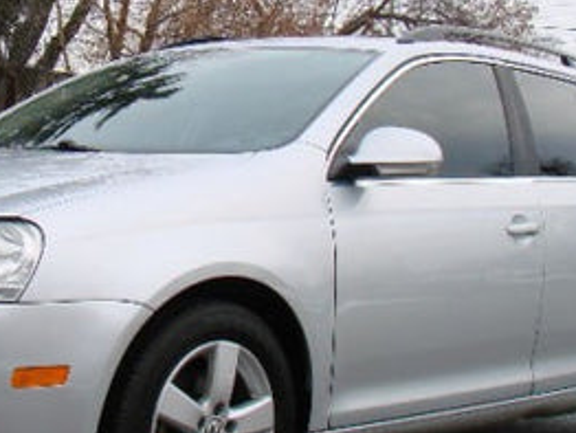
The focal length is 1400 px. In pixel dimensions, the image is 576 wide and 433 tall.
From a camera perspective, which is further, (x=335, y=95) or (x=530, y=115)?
(x=530, y=115)

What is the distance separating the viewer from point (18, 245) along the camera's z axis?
373 cm

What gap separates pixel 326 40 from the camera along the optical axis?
5.37 m

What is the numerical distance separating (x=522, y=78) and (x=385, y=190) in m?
1.29

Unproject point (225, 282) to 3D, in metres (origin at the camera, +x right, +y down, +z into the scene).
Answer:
(-0.19, 0.20, 4.15)

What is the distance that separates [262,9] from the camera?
15506 mm

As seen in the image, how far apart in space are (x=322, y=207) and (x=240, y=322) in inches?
20.9

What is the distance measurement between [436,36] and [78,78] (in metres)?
1.46

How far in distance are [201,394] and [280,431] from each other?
329mm

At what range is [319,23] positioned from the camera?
1692cm

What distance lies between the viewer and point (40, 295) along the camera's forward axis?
3673 mm

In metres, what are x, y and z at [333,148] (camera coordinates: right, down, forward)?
(0.15, -0.23, 4.62)

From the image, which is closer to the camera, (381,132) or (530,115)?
(381,132)

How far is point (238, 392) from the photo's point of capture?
13.9 ft

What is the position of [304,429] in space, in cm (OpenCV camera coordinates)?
(5, 67, 446)

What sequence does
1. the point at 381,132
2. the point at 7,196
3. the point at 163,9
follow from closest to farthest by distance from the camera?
the point at 7,196 → the point at 381,132 → the point at 163,9

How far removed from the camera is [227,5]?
15.4m

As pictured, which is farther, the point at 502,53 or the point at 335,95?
the point at 502,53

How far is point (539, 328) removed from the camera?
210 inches

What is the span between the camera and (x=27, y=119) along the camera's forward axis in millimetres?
5350

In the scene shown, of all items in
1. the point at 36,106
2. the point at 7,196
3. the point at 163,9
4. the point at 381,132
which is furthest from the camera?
the point at 163,9

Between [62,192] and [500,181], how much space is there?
1.96m

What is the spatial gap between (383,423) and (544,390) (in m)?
0.99
